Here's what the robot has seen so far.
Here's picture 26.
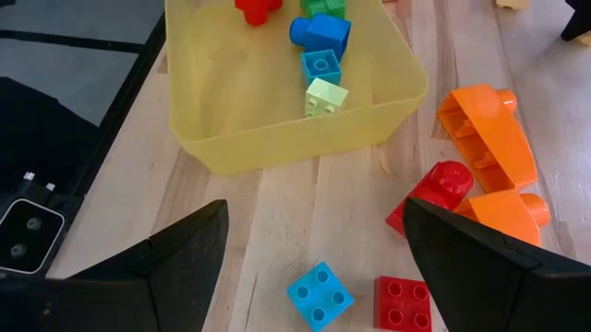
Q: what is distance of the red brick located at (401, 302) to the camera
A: 7.4 in
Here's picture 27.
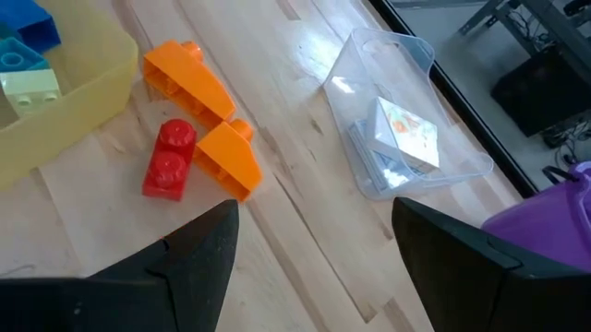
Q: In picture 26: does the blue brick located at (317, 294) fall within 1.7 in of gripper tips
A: no
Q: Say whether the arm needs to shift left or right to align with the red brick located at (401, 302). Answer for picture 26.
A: right
